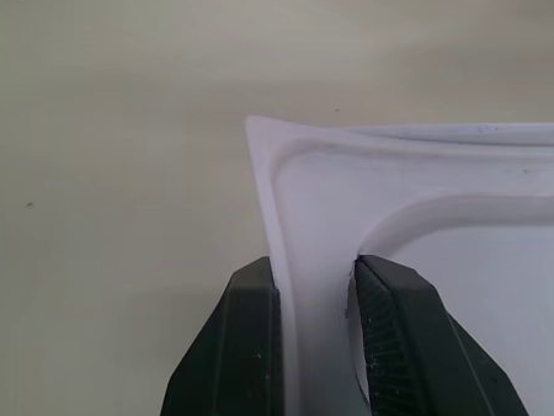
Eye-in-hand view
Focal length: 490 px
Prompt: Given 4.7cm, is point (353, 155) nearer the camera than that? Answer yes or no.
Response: no

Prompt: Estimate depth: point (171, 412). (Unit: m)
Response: Point (171, 412) sits about 0.060m away.

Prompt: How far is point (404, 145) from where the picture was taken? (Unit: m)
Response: 0.118m.

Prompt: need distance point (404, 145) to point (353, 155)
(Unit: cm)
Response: Approximately 1.3cm.

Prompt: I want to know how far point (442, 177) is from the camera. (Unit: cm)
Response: 11.4cm or so.

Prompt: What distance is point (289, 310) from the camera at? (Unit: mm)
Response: It's roughly 91mm from the lens.

